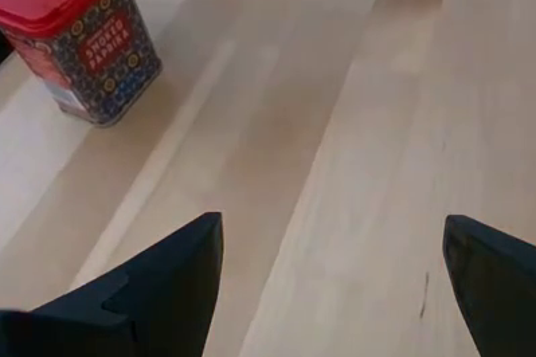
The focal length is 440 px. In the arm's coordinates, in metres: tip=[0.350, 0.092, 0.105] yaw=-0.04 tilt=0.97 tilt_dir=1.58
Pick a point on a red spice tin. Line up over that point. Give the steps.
Red spice tin: pixel (78, 34)
Going straight down, the gripper lands at: (323, 340)
Offset right in the image ≈ -0.122 m
Offset up in the image ≈ 0.139 m
Image right, in the arm's axes = (cos(yaw), sin(yaw)) = (cos(-0.04), sin(-0.04)) = (0.999, -0.040)
Image up, in the arm's axes = (-sin(yaw), cos(yaw)) = (0.040, 0.999)
Move = offset right * image right + offset up * image up = -0.122 * (0.999, -0.040) + 0.139 * (0.040, 0.999) = (-0.116, 0.144) m
Target = tip + move = (0.350, 0.092) + (-0.116, 0.144) = (0.234, 0.236) m
Length of the move = sqrt((-0.116)^2 + 0.144^2) = 0.185 m
Already lined up (within 0.02 m)? 0.185 >= 0.02, so no
